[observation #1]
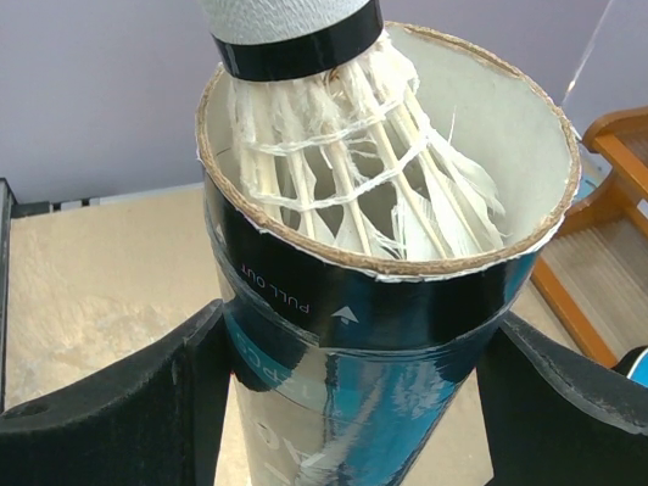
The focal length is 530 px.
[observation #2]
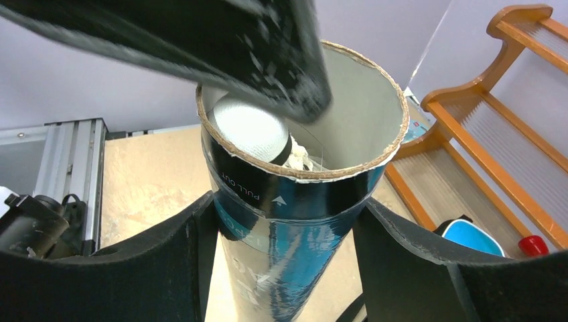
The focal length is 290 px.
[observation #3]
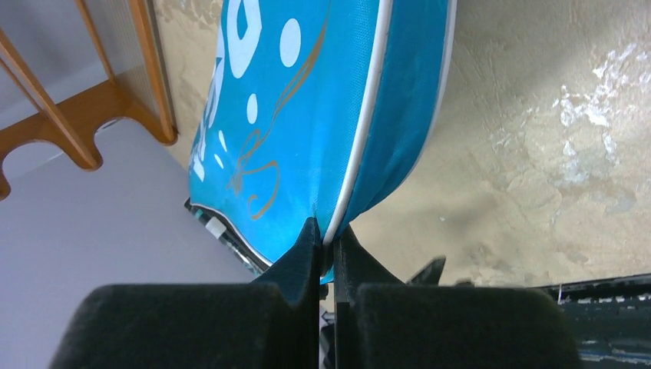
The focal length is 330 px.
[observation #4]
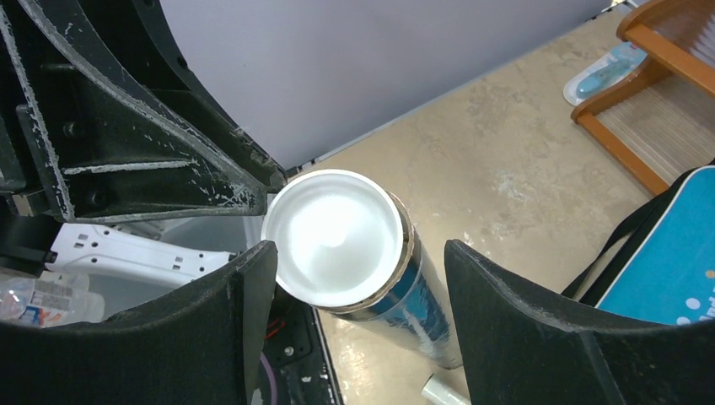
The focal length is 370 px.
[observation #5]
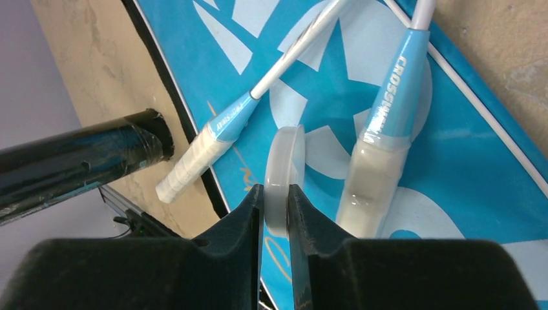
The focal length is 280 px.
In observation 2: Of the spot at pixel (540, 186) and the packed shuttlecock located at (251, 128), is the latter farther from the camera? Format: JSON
{"estimate": false}
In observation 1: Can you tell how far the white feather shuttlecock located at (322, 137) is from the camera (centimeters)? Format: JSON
{"estimate_cm": 8.2}
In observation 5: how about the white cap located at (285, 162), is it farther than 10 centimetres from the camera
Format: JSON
{"estimate": true}
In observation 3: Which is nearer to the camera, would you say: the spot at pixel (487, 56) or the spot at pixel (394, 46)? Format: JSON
{"estimate": "spot at pixel (394, 46)"}
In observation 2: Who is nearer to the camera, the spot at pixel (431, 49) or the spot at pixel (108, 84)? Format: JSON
{"estimate": "spot at pixel (108, 84)"}
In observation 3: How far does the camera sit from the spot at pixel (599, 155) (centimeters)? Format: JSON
{"estimate_cm": 19.1}
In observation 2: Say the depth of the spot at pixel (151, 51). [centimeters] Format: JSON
{"estimate_cm": 6.9}
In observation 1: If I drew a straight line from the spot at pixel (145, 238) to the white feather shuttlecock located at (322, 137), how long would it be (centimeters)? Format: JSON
{"estimate_cm": 52.3}
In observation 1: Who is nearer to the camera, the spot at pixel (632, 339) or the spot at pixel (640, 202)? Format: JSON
{"estimate": "spot at pixel (632, 339)"}
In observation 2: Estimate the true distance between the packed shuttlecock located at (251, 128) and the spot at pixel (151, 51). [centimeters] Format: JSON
{"estimate_cm": 3.4}
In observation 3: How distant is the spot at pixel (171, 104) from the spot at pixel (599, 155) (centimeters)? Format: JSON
{"estimate_cm": 60.9}
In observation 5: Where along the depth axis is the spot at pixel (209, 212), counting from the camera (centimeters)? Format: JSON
{"estimate_cm": 34.4}
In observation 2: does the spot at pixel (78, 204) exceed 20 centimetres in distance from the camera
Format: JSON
{"estimate": true}
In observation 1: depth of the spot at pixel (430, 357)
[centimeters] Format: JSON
{"estimate_cm": 8.9}
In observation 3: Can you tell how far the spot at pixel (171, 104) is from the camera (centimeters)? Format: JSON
{"estimate_cm": 59.1}
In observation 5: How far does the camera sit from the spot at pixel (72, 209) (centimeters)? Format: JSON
{"estimate_cm": 68.6}
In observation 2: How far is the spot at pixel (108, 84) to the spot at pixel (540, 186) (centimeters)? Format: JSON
{"estimate_cm": 77.0}
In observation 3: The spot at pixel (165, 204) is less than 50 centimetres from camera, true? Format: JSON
{"estimate": false}
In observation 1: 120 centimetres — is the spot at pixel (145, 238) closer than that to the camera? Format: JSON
{"estimate": true}
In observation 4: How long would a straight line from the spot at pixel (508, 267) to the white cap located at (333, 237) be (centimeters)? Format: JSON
{"estimate_cm": 41.6}
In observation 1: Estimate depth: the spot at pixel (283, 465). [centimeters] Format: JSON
{"estimate_cm": 14.4}
